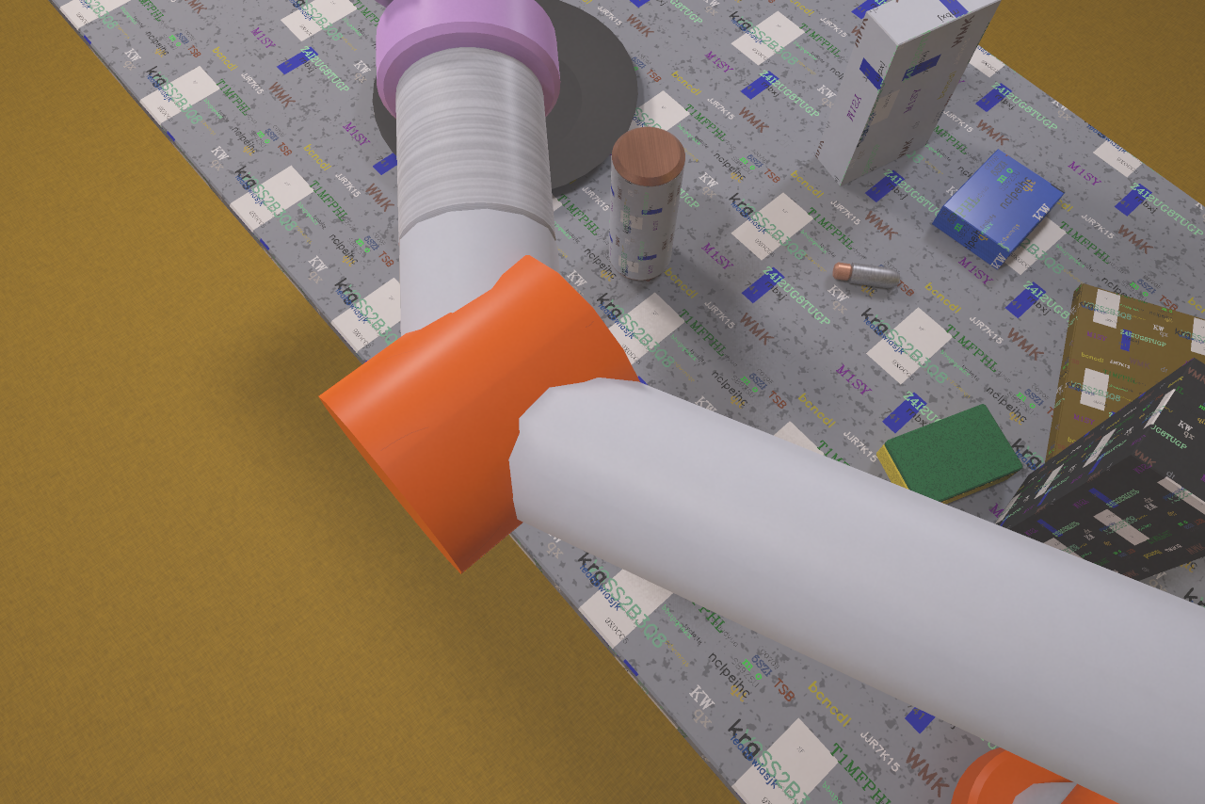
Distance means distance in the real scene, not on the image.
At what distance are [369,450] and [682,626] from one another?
38.7 cm

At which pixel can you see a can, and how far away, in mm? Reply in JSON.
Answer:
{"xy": [644, 201], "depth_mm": 629}

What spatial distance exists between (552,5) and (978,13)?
1.285 feet

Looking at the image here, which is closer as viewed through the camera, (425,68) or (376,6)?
(425,68)

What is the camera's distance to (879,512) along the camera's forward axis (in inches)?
10.61

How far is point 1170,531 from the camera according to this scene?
0.481 meters

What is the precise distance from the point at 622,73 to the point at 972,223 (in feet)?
1.112

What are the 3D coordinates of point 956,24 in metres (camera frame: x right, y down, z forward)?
(0.263, -0.280, 0.643)

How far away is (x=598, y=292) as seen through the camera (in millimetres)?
728

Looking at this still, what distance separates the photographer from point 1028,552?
0.263 m

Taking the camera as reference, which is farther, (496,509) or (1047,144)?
(1047,144)

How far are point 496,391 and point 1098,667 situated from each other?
19.7 centimetres

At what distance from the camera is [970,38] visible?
0.670 metres

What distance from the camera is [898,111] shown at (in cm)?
71.1

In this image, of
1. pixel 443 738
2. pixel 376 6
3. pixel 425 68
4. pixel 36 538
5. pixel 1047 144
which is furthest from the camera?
pixel 36 538

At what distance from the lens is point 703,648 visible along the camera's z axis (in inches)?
24.08

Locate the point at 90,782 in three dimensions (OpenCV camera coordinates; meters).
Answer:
(-0.683, 0.508, 1.158)

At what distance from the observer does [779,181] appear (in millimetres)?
776
